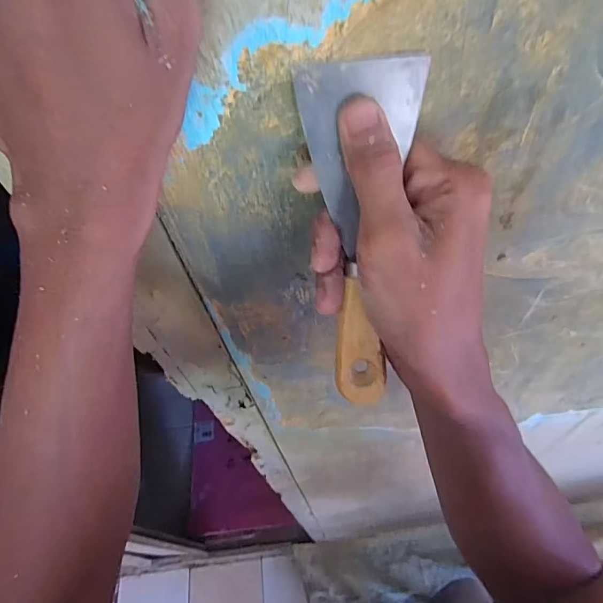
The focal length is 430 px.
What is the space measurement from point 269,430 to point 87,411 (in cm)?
34.9

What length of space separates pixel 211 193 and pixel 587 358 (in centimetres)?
44.6

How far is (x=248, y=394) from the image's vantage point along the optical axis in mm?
451

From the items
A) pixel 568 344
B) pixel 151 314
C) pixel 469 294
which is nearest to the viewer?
pixel 469 294

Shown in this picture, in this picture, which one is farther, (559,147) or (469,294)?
(559,147)

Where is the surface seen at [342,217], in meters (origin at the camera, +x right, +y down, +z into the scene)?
(0.020, -0.041, 0.207)

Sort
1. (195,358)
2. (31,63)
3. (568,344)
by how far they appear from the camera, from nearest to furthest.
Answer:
(31,63)
(195,358)
(568,344)

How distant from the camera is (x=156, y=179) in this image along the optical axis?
0.584ft

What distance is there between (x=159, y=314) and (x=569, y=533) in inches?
12.71

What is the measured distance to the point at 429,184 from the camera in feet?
0.627

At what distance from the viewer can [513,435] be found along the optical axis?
0.239 metres

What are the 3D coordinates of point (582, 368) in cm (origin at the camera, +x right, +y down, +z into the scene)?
(32.1, 7.7, 48.8)

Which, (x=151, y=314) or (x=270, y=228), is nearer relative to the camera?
(x=270, y=228)

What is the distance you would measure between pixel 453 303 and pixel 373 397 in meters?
0.074

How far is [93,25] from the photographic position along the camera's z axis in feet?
0.401

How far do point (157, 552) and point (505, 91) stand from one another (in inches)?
77.91

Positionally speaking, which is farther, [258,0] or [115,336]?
[115,336]

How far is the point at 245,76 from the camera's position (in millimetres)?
181

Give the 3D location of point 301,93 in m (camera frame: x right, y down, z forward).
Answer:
(0.000, -0.090, 0.184)

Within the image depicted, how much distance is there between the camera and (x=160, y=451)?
1.918 meters

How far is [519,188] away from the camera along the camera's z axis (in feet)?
0.824

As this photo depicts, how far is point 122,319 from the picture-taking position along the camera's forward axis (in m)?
0.201

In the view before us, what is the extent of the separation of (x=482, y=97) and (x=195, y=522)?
6.560 ft
